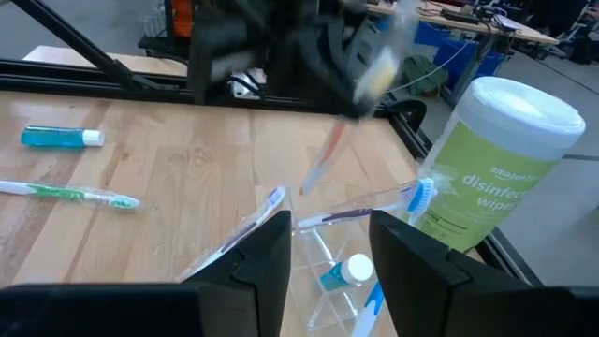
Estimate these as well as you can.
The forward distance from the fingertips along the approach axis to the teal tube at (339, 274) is 147 mm.
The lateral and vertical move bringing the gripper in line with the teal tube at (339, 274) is 27 mm right and 145 mm down.
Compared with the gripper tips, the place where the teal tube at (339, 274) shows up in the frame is lower.
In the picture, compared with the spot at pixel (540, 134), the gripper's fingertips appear lower.
